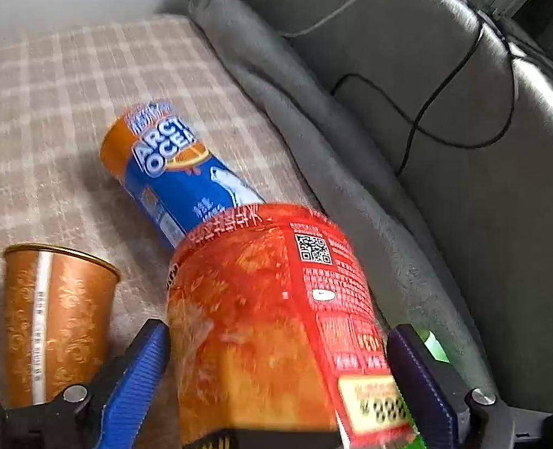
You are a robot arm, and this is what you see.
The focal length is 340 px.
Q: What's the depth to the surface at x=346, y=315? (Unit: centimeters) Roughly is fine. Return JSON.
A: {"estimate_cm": 10}
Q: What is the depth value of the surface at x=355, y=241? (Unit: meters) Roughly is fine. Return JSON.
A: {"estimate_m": 0.27}
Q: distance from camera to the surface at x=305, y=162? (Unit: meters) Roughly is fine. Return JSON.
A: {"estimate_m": 0.30}
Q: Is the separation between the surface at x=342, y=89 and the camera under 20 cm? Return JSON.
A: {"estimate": false}
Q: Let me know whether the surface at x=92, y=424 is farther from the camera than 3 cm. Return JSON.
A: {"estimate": true}
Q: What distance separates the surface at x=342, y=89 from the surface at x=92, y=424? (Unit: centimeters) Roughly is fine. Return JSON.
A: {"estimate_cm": 32}
